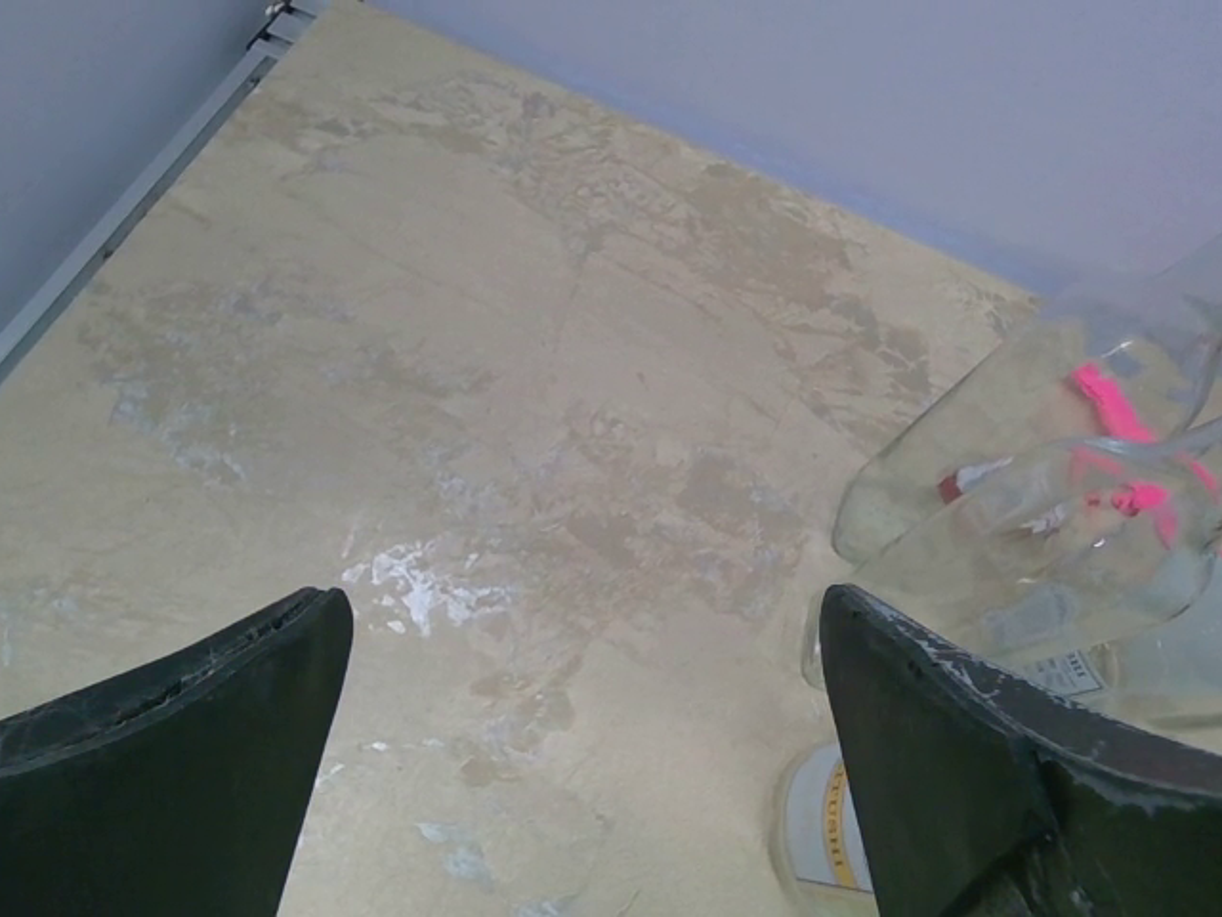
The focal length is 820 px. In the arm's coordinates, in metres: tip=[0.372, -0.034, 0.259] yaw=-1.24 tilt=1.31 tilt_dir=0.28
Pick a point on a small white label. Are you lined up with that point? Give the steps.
Small white label: at (1043, 612)
Spot straight below the gripper: (488, 770)
Error right in the picture: about 0.183 m
Error up in the picture: about 0.042 m
Picture right, in the arm's axes = (cos(yaw), sin(yaw)) = (cos(-1.24), sin(-1.24)) = (0.325, -0.946)
Picture up, in the arm's axes = (-sin(yaw), cos(yaw)) = (0.946, 0.325)
Move = error right * picture right + error up * picture up = 0.183 * (0.325, -0.946) + 0.042 * (0.946, 0.325) = (0.099, -0.159) m
New position = tip + move = (0.372, -0.034) + (0.099, -0.159) = (0.471, -0.193) m
Length of the move = sqrt(0.099^2 + (-0.159)^2) = 0.187 m
Lined up (within 0.02 m)? 0.187 >= 0.02, so no
